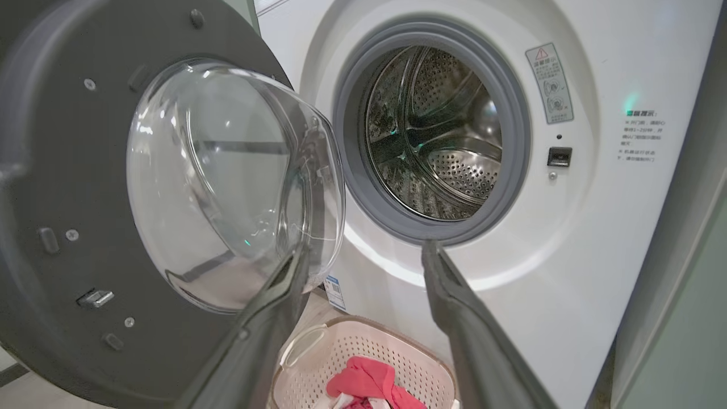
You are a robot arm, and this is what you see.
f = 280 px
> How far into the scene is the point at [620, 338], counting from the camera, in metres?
0.358
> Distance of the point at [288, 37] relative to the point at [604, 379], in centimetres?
74.9
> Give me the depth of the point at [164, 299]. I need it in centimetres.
23.6
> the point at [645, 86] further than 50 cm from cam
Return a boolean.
False
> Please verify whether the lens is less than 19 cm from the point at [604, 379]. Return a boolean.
False
